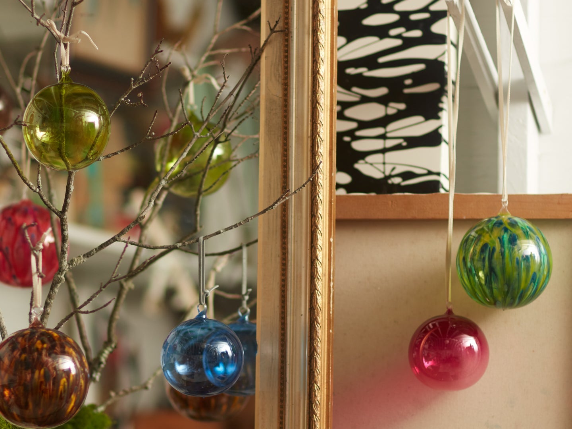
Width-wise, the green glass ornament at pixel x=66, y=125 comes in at 0.1 m.
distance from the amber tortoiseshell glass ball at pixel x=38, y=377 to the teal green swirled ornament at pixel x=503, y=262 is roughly 0.5 m
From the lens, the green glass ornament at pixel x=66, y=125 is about 1.5 m away.
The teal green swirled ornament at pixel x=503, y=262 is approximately 0.1 m in width.
